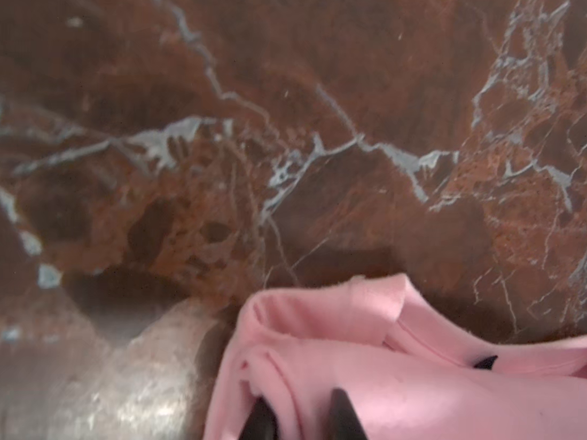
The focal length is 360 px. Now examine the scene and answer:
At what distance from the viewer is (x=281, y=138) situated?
0.11m

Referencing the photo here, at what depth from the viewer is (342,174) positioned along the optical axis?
0.406 ft

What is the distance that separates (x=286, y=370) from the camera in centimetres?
9.3

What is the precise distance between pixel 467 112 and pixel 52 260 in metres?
0.15

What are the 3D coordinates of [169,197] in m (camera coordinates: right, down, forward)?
(-0.036, -0.006, 0.106)

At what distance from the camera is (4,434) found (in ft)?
0.34

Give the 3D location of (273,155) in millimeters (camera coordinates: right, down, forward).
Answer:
(-6, -20, 114)

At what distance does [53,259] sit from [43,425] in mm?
47

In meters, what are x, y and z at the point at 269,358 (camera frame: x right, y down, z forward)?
(-0.006, 0.033, 0.095)

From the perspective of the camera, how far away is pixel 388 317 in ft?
0.44

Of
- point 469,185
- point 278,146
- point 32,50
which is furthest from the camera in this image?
point 469,185

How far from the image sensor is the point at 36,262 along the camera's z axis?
0.322ft

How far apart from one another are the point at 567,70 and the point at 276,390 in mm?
170

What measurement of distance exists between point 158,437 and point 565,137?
20.0 centimetres

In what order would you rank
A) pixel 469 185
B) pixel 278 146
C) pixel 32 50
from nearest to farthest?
1. pixel 32 50
2. pixel 278 146
3. pixel 469 185

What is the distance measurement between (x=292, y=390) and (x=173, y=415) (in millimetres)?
54

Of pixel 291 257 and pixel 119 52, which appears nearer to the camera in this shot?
pixel 119 52

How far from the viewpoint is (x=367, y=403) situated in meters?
0.10

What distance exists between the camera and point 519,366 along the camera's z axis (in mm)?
169

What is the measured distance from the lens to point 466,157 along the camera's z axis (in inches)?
5.56

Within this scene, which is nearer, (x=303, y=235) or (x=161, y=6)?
(x=161, y=6)
